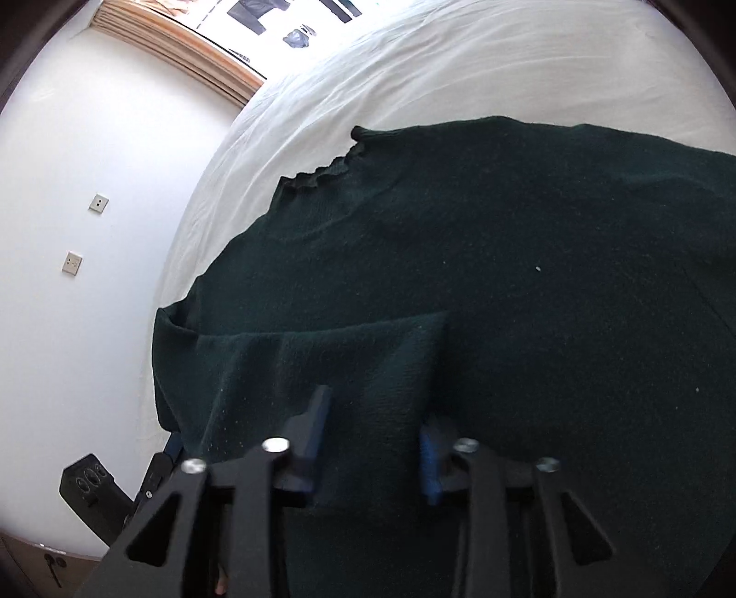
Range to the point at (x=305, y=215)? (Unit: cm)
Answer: Roughly 21.0 centimetres.
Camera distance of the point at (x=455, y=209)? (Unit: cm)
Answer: I'd estimate 13.5 centimetres.
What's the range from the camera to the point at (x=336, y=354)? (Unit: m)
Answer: Depth: 0.138 metres.
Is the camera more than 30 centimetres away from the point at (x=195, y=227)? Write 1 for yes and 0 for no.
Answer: 1
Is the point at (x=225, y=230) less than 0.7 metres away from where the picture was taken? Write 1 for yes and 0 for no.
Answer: 1
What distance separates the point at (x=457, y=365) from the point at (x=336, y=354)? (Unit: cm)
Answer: Around 5.8 centimetres, point to point.
